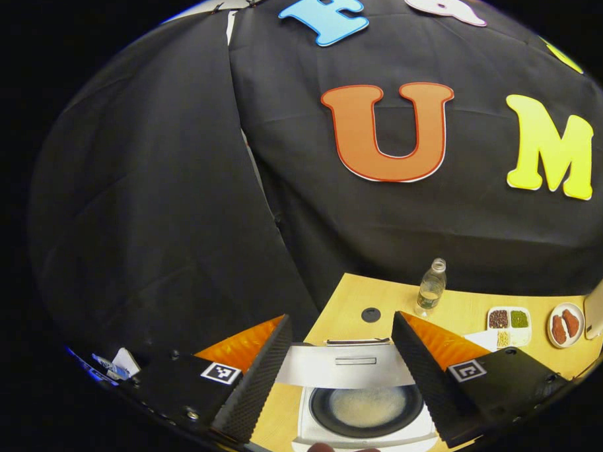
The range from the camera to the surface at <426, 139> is 37.1 centimetres.
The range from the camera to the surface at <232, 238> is 62.6 centimetres.
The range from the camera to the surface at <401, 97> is 35.2 centimetres.
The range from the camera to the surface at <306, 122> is 49.5 centimetres.
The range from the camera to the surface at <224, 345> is 10.4 centimetres.
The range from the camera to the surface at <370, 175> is 48.6 centimetres.
